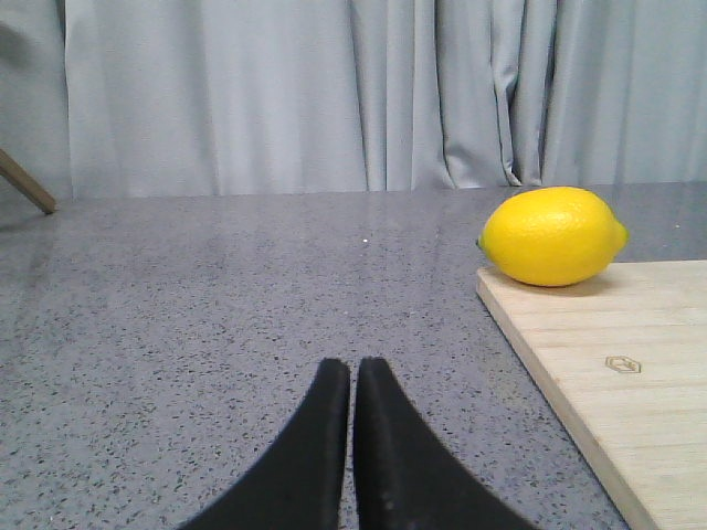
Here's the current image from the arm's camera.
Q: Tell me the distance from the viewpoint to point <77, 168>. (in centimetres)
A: Approximately 68.1 cm.
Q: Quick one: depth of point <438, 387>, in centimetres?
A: Approximately 29.7 cm.
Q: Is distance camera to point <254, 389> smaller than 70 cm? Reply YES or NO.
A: YES.
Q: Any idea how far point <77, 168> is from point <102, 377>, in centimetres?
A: Approximately 45.1 cm.
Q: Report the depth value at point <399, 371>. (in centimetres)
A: Approximately 31.3 cm.
